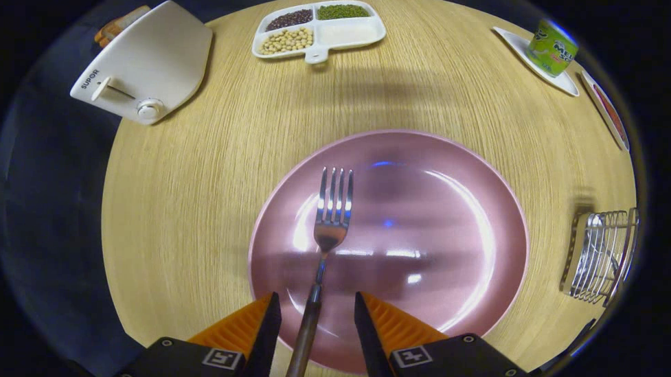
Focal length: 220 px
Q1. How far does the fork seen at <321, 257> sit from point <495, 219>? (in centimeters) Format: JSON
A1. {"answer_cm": 14.0}

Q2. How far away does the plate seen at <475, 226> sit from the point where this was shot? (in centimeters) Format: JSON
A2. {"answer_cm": 15.0}

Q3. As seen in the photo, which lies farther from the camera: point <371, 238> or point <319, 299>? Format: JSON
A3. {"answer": "point <371, 238>"}

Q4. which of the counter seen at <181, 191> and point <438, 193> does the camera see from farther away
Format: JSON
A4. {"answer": "counter seen at <181, 191>"}

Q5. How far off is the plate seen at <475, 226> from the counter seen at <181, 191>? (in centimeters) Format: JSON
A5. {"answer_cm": 28.4}

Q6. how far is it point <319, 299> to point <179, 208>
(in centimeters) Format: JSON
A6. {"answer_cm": 18.4}

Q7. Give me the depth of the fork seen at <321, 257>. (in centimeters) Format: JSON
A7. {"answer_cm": 16.4}

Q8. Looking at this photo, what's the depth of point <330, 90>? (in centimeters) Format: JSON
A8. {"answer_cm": 19.8}

